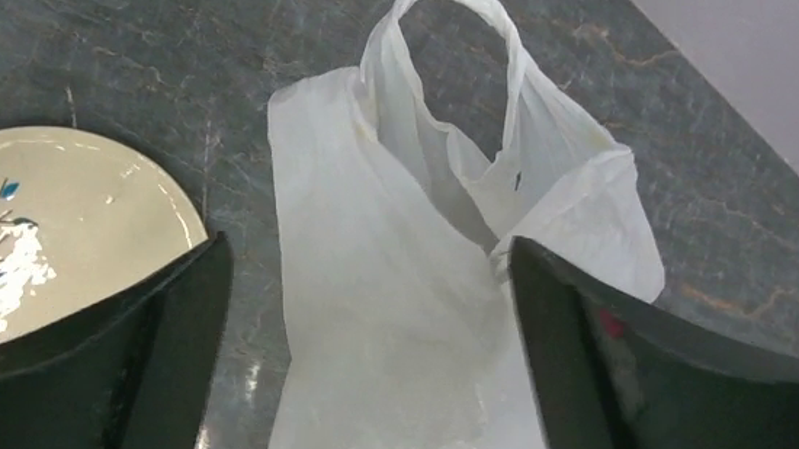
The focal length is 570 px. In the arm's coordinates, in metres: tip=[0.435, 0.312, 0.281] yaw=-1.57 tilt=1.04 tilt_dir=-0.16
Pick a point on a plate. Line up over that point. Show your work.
Plate: at (41, 220)
Where the gripper would land: (277, 254)
Gap right in the picture ≈ -0.149 m
Gap up in the picture ≈ 0.023 m
Picture right, in the arm's axes = (cos(yaw), sin(yaw)) = (cos(-1.57), sin(-1.57)) = (0.001, -1.000)
Picture up, in the arm's axes = (-sin(yaw), cos(yaw)) = (1.000, 0.001)
Move = gap right × picture right + gap up × picture up = -0.149 × (0.001, -1.000) + 0.023 × (1.000, 0.001) = (0.023, 0.149) m
Goal = tip + move = (0.435, 0.312) + (0.023, 0.149) = (0.458, 0.461) m
Distance to move = √(0.023² + 0.149²) = 0.151 m
Lined up to begin with (within 0.02 m)? 0.151 ≥ 0.02, so no
